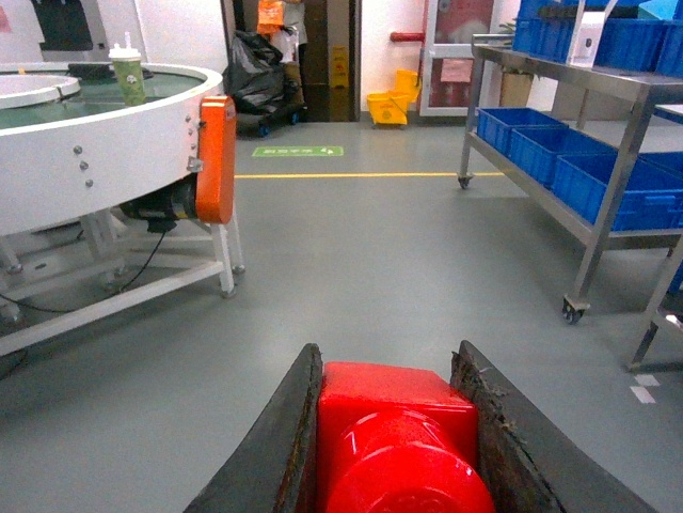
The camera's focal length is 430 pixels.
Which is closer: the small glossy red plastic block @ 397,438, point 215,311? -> The small glossy red plastic block @ 397,438 is in front.
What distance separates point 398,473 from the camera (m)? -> Estimated at 0.065 metres.
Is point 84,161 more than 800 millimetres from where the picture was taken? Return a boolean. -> true
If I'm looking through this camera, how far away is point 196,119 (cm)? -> I'd estimate 144.3 centimetres.
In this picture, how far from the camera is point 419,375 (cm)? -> I'd estimate 9.7 centimetres.
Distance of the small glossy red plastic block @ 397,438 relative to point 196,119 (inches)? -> roughly 61.3 inches
